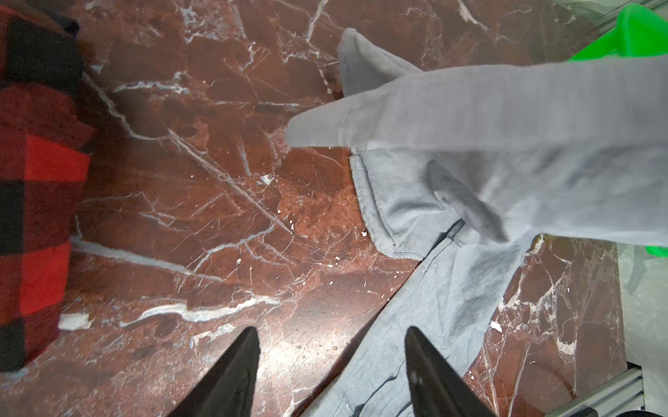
The plaid shirt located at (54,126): how far in front of the fingers, along the direction the hand points?
Approximately 7.6 centimetres

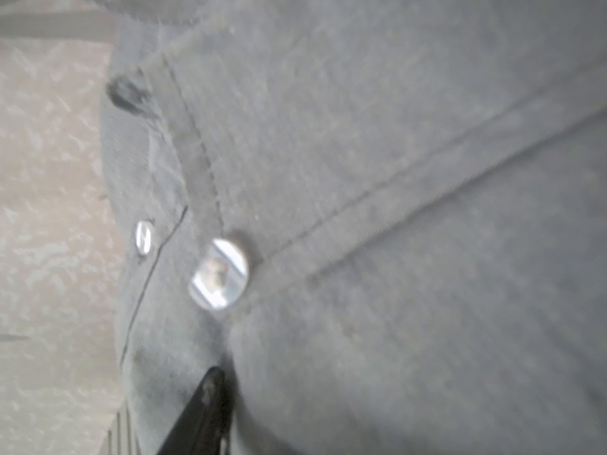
The shiny button located at (145,227): how far in front of the fingers, along the direction the hand points?
Approximately 4.4 centimetres

